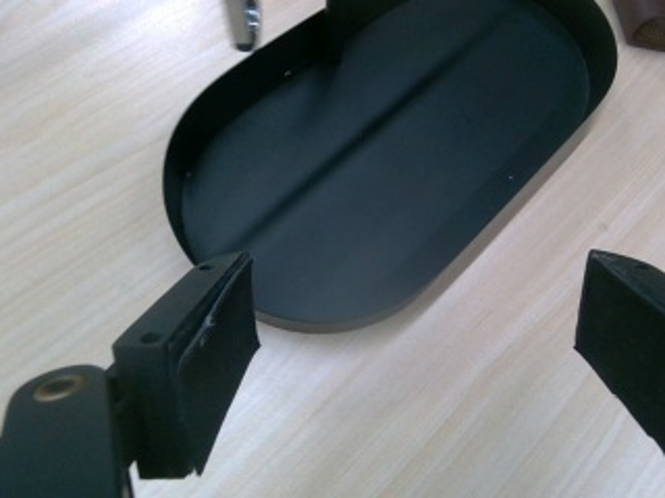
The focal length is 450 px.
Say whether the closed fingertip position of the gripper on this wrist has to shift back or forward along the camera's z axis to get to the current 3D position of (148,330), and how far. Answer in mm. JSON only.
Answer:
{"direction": "back", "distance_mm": 42}

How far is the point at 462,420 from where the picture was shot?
0.212 m

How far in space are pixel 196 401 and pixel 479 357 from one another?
0.180 m

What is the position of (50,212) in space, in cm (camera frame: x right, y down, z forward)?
(-14.4, -1.9, 24.5)

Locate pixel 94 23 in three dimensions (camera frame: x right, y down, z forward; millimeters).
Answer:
(-145, -138, 288)

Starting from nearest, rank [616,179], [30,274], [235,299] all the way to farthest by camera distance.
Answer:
[235,299] → [30,274] → [616,179]

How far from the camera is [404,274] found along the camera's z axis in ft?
0.779

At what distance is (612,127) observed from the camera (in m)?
0.274

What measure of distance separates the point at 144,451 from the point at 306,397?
0.151 metres

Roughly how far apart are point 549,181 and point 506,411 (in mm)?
136

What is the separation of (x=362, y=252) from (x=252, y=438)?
10.5 cm

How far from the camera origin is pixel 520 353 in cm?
22.3

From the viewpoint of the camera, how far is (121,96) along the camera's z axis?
27.1 cm

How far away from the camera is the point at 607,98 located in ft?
0.926

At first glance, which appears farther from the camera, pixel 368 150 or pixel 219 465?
pixel 368 150

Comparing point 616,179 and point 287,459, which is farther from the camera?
point 616,179

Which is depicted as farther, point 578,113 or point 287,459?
point 578,113

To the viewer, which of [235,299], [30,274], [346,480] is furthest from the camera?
[30,274]

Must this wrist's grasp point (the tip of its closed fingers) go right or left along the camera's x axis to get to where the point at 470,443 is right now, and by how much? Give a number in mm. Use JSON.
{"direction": "right", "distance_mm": 46}

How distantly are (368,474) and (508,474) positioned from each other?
0.216 ft

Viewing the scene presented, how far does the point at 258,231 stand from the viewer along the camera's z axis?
24.3 centimetres

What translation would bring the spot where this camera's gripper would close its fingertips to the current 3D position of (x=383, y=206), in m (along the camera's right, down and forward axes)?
(0.009, -0.031, 0.138)

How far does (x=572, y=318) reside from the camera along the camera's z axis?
9.07 inches

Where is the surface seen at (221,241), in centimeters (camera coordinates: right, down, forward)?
(-5.7, -0.4, 24.0)

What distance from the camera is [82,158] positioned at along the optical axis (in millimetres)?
256

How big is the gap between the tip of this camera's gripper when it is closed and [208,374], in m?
0.055

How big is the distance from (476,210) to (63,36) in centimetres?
26.7
